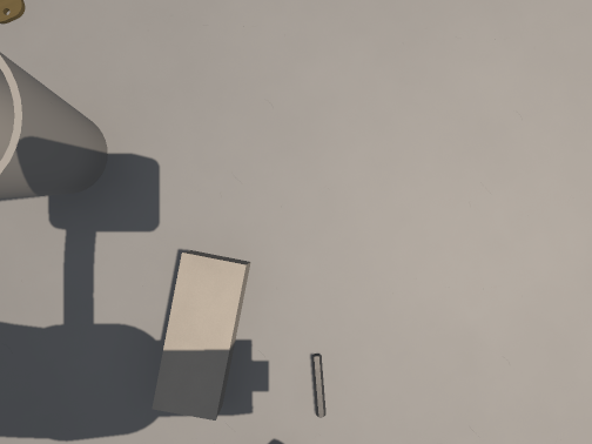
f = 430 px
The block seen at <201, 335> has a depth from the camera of 25 centimeters.
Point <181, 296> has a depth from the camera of 25 centimeters.
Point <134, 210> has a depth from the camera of 28 centimeters.
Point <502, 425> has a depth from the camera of 27 centimeters.
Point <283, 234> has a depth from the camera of 27 centimeters.
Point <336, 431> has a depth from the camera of 27 centimeters.
